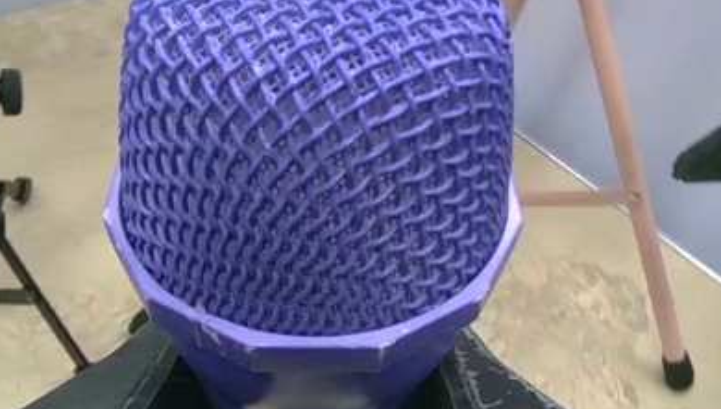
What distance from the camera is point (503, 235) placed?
9.2 centimetres

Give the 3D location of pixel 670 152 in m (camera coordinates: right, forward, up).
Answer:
(0.274, 0.703, 0.046)

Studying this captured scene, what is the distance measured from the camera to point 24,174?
53.7 cm

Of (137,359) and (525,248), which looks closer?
(137,359)

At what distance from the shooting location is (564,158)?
77.3 centimetres

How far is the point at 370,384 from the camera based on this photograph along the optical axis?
0.089 meters

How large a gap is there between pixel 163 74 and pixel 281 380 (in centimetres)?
3.5

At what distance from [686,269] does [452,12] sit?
63.9cm

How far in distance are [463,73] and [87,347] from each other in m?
0.421

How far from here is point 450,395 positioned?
0.095 meters

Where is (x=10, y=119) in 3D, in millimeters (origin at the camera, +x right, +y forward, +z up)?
(-253, 572, 62)

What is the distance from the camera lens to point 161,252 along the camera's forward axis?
8.5 centimetres

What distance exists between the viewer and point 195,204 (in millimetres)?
81

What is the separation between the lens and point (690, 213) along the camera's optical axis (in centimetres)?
71.3

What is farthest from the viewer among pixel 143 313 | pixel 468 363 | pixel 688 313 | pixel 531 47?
pixel 531 47

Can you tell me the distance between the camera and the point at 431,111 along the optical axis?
0.256 ft

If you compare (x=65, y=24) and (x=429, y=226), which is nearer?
(x=429, y=226)

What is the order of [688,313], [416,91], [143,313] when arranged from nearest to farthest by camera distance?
[416,91] < [143,313] < [688,313]

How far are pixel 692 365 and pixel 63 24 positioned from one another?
0.568 m

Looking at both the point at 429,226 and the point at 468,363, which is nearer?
the point at 429,226

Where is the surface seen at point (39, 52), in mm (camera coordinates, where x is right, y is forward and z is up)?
(-259, 638, 123)

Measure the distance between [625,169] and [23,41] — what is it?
1.559ft

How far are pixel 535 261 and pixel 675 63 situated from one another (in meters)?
0.218
